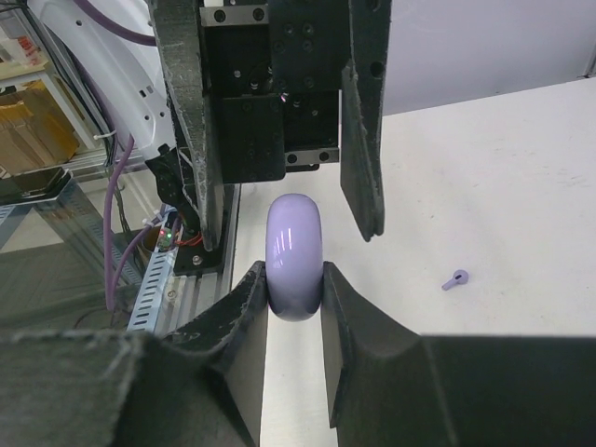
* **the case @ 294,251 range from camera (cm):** 12.1
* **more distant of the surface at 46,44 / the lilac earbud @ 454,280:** surface at 46,44
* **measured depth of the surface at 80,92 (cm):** 69.0
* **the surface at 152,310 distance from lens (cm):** 46.0
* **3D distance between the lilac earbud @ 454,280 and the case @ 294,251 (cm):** 33.0
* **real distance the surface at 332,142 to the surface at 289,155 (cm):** 2.8
